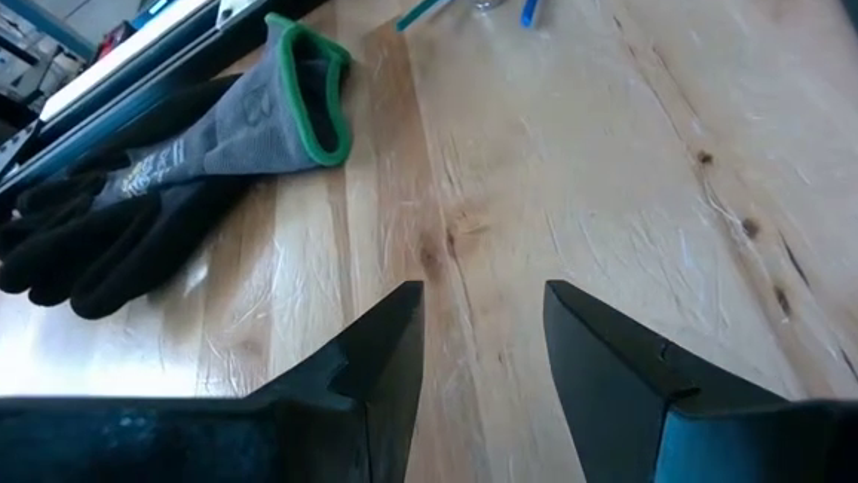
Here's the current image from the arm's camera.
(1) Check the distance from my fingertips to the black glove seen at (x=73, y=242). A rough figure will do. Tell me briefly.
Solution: About 27 cm from the black glove seen at (x=73, y=242).
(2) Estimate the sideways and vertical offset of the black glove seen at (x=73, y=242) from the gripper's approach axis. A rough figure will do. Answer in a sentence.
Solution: The alignment correction needed for the black glove seen at (x=73, y=242) in gripper coordinates is 22 cm to the left and 5 cm down.
